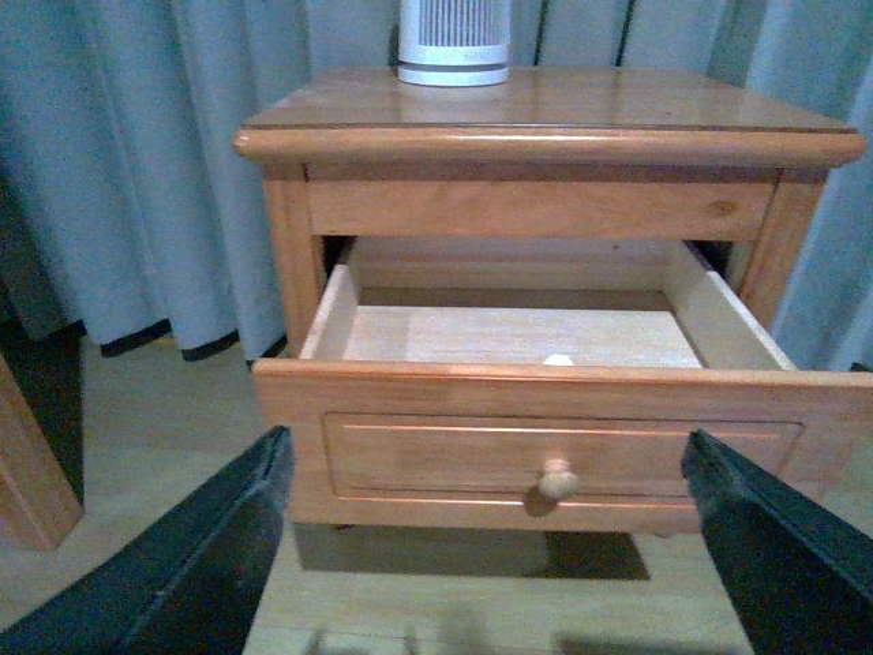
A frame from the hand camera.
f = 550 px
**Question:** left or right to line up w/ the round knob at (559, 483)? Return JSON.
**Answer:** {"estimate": "right"}

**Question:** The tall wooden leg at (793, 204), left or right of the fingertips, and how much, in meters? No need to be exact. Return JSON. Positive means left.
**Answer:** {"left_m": -0.28}

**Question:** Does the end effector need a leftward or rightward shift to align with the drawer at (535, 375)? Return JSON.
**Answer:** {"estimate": "right"}

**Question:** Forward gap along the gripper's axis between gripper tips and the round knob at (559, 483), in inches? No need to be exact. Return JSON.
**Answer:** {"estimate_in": 7}

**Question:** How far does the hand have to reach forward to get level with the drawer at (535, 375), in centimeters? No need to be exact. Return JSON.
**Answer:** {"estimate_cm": 19}

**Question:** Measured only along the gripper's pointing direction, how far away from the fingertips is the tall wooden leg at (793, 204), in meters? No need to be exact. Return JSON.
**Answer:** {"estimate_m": 0.34}

